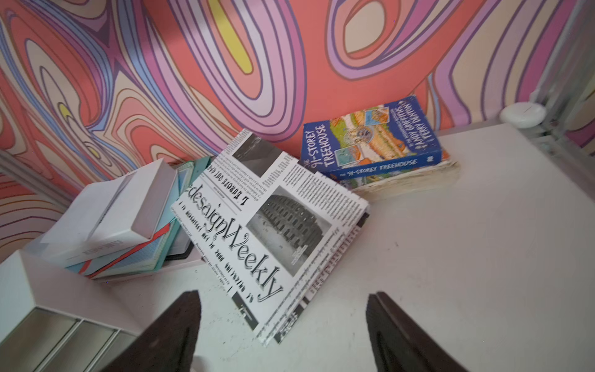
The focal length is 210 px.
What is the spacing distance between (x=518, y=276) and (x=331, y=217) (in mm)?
192

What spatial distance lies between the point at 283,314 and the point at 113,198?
43.5cm

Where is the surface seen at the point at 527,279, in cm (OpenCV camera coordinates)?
(23.8, 8.7, 20.6)

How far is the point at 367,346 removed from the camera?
214mm

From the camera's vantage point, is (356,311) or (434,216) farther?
(434,216)

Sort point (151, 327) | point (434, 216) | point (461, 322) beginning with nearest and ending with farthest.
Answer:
point (151, 327) → point (461, 322) → point (434, 216)

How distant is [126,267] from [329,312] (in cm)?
35.3

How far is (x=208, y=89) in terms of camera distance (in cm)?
40.5

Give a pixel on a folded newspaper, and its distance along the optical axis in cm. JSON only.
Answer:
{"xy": [274, 238], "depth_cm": 26.4}

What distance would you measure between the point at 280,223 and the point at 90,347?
0.28m

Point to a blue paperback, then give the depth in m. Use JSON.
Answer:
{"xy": [373, 141], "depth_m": 0.334}

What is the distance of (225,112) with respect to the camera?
0.43 meters

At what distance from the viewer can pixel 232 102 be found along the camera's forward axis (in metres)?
0.42

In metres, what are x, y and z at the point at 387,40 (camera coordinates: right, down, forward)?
(0.154, -0.208, 0.320)

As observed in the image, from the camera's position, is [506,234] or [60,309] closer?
[60,309]

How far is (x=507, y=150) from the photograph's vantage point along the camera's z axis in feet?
0.99

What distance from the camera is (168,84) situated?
40.8 cm

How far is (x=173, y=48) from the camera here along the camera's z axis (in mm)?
365

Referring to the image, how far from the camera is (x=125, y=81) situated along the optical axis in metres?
0.41
